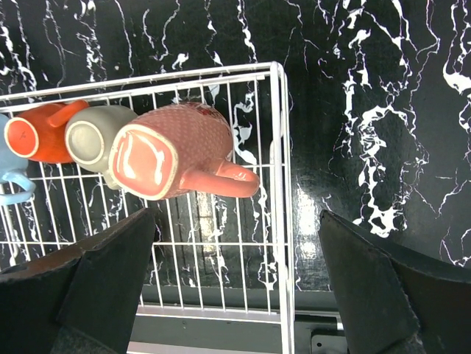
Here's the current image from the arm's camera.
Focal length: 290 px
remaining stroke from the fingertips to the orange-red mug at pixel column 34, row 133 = 4.8 inches
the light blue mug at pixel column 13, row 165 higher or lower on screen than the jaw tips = higher
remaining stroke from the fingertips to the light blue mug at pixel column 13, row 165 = 5.5 inches
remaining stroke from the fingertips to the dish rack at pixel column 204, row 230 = 4.2 inches
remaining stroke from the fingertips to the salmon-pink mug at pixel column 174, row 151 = 2.2 inches
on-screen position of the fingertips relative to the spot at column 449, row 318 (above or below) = above
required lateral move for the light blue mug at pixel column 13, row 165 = left
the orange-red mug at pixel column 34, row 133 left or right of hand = left
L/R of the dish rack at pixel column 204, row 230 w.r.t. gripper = left
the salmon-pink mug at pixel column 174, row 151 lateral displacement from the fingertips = left 1.6 inches
